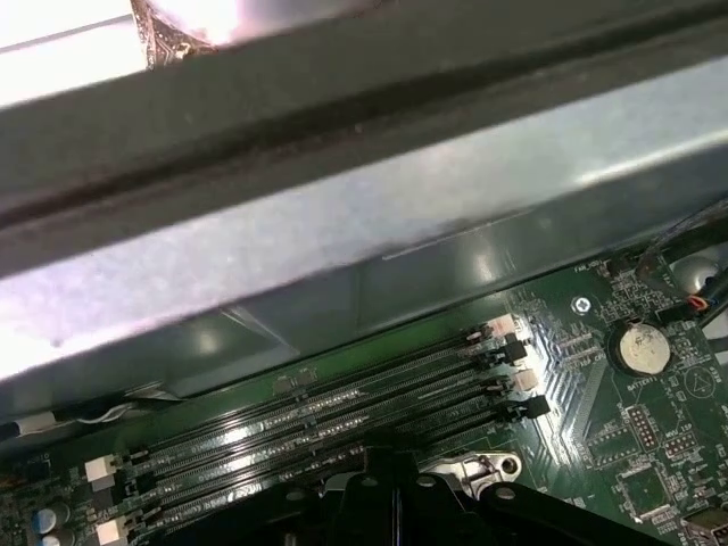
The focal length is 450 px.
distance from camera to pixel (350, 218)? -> It's roughly 3.2 cm from the lens.
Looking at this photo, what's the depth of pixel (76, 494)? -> It's about 16.4 cm away.
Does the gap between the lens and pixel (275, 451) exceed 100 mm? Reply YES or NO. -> YES.
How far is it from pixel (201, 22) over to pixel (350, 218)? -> Straight line: 24.0 cm.
